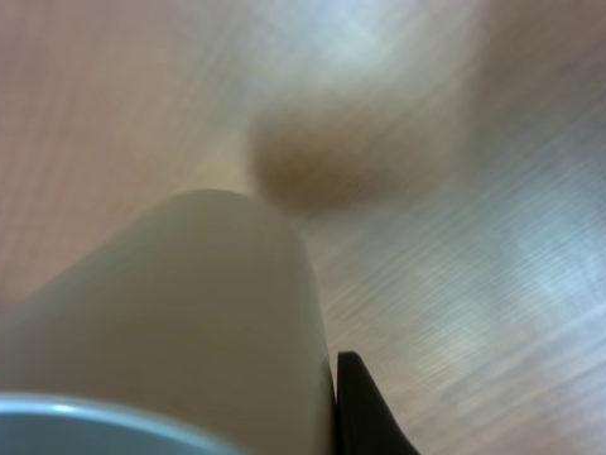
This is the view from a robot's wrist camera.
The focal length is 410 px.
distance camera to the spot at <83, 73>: 20.3 cm
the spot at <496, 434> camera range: 22.8 cm
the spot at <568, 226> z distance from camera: 17.0 cm
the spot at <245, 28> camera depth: 17.3 cm
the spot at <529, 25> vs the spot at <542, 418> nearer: The spot at <529, 25>
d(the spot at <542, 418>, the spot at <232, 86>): 23.4 cm
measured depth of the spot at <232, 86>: 18.5 cm
